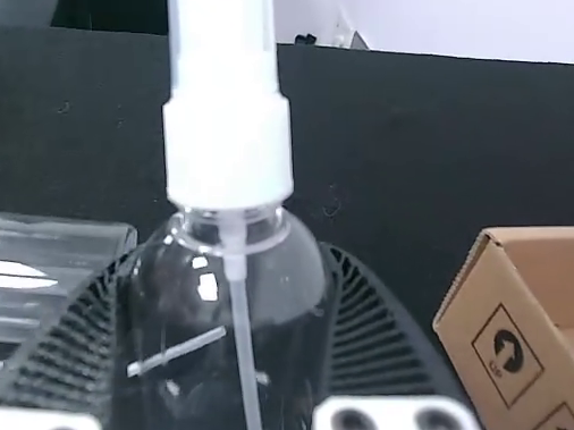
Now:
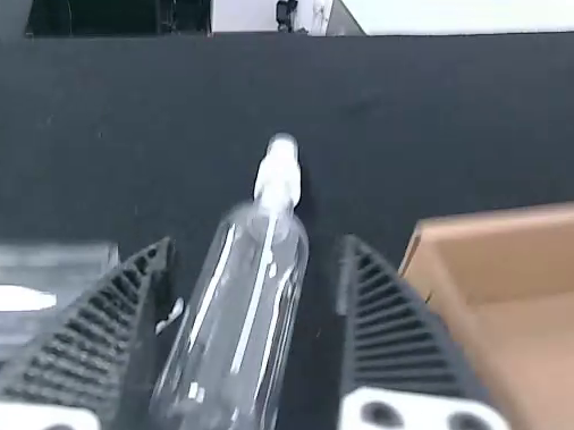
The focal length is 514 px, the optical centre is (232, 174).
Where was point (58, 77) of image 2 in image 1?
[78, 63]
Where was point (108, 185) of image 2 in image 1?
[123, 170]
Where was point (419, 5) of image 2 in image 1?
[439, 43]
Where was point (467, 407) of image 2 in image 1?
on the gripper
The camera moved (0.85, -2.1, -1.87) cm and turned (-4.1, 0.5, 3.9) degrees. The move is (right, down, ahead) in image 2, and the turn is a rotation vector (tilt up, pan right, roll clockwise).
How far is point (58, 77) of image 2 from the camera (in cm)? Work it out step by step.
Match in image 1: (78, 63)
Lens distortion: small
Without the rotation = (78, 63) rotated by (4.1, -0.5, -3.9) degrees = (62, 35)
Shift in y = 35 − 77 = -42 px
Pixels from centre = 35 − 174 = -139 px
Depth = (focal length × move down − pixels from centre × move ahead) ÷ shift = (514 × (-2.1) − (-139) × (-1.87)) ÷ (-42) = (-1079.4 − 259.93) ÷ (-42) = -1339.33 ÷ (-42) = 31.9 cm
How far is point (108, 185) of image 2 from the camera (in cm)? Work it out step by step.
Match in image 1: (123, 170)
Lens distortion: small
Without the rotation = (123, 170) rotated by (4.1, -0.5, -3.9) degrees = (117, 141)
Shift in y = 141 − 185 = -44 px
Pixels from centre = 141 − 174 = -33 px
Depth = (focal length × move down − pixels from centre × move ahead) ÷ shift = (514 × (-2.1) − (-33) × (-1.87)) ÷ (-44) = (-1079.4 − 61.71) ÷ (-44) = -1141.11 ÷ (-44) = 25.9 cm
